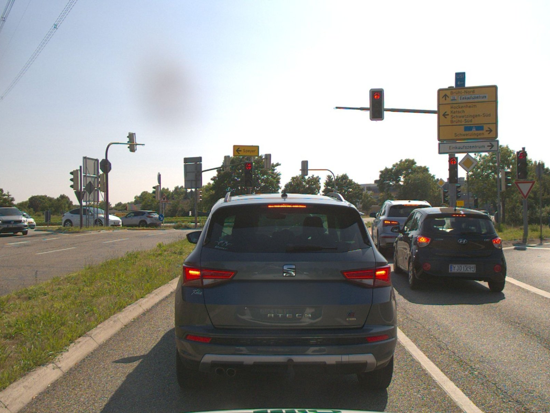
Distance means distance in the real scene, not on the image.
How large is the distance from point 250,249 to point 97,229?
99.9 ft

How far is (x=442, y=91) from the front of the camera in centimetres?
2483

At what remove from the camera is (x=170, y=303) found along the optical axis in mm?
8655

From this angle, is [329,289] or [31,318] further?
[31,318]

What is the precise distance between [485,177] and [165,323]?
209ft

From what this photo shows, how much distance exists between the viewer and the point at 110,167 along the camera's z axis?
36.9 meters

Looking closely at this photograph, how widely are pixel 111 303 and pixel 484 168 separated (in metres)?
64.5

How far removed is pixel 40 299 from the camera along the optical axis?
7832 millimetres

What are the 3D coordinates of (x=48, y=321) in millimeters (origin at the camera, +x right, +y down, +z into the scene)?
(-2528, 1227, 6164)

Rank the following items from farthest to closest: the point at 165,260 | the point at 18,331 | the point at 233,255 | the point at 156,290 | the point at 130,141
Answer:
the point at 130,141
the point at 165,260
the point at 156,290
the point at 18,331
the point at 233,255

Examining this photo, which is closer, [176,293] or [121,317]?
[121,317]

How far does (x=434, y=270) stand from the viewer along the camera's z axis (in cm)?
996

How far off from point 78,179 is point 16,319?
27721 mm

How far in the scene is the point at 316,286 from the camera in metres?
4.08

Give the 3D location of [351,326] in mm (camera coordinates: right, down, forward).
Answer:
(535, 802, 3907)

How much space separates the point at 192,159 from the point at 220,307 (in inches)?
1936

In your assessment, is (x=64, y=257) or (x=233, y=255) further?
(x=64, y=257)

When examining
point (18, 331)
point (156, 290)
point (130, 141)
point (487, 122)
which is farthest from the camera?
point (130, 141)

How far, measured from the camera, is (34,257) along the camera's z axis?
16130mm

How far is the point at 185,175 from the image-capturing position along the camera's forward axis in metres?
52.7

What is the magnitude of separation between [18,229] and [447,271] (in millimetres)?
27387

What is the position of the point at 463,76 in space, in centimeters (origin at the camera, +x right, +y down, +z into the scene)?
(834, -544, 2458)

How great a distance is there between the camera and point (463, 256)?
9.88 metres
